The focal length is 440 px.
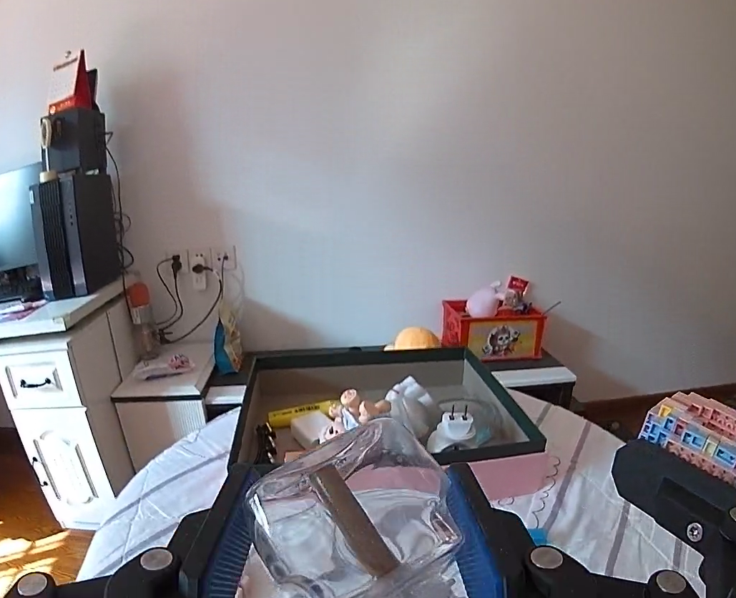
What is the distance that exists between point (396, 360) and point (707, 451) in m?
0.481

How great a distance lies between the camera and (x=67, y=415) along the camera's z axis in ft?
3.196

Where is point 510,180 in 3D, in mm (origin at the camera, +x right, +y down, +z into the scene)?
(524, -448, 1539)

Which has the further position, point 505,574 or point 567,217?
point 567,217

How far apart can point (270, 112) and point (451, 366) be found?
116.9 cm

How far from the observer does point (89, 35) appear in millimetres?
1199

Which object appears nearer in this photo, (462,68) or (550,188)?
(462,68)

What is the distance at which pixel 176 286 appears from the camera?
1.450 metres

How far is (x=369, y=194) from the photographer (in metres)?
1.491

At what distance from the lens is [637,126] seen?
1.545 m

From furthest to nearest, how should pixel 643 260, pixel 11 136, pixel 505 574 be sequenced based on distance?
pixel 643 260 > pixel 11 136 > pixel 505 574

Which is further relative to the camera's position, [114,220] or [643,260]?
[643,260]

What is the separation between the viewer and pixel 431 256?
156.5 centimetres

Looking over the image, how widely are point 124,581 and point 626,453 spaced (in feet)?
0.417

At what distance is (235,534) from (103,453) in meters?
1.256

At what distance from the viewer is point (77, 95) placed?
1039mm

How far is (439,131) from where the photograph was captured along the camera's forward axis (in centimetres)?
147.0

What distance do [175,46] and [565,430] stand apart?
63.41 inches

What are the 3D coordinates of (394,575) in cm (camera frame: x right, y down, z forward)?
(0.6, 5.8, 8.0)

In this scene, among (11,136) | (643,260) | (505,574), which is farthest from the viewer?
(643,260)

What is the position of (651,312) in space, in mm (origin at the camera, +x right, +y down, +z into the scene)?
(1316, 16, 1747)

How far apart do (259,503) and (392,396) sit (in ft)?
1.282

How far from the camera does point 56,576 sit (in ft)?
2.839
